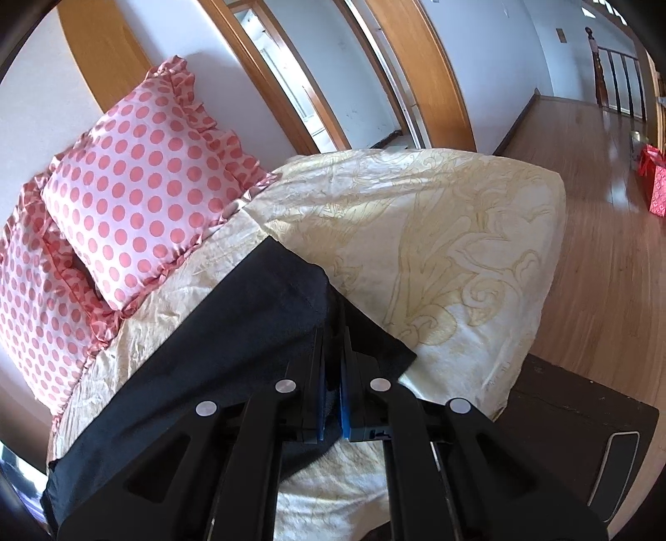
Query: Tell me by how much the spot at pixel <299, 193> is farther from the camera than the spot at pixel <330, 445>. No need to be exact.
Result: 227 millimeters
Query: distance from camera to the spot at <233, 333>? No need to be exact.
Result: 166 millimeters
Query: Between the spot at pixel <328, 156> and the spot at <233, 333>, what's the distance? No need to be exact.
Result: 313 millimeters
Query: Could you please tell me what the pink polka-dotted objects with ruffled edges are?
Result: Pillows
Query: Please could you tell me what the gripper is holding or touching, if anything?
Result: Black cloth
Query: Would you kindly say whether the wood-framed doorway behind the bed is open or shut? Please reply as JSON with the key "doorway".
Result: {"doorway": "open"}
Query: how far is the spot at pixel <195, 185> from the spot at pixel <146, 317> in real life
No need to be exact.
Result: 234 millimeters
